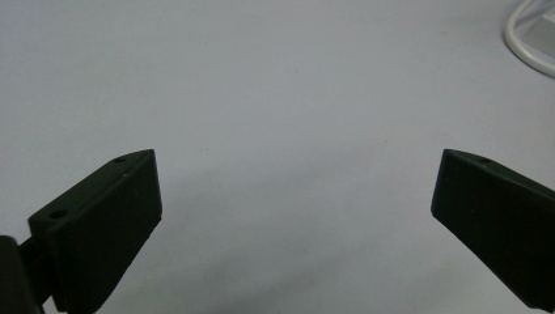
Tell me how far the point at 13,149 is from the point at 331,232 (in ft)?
0.543

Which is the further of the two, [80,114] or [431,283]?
[80,114]

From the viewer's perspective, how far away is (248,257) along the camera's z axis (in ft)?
0.416

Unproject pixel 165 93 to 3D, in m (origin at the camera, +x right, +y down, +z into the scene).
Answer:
(-0.071, -0.040, 0.179)

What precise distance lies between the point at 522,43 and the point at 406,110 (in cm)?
14.7

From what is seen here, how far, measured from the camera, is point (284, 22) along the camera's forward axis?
0.235m

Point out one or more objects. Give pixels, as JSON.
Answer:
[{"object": "cord", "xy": [509, 34]}]

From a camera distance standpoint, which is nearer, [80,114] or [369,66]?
[80,114]

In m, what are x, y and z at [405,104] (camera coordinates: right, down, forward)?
(0.089, -0.037, 0.197)

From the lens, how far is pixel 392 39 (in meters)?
0.238

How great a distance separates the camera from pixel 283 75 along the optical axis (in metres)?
0.200

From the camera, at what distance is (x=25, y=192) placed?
0.130m

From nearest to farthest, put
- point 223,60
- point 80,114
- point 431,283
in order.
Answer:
point 431,283
point 80,114
point 223,60

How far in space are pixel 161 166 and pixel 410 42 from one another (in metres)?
0.220

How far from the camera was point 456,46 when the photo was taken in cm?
24.2

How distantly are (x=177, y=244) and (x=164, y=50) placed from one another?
14.2 centimetres

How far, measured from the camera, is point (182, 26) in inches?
8.59

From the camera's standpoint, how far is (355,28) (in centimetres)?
24.2
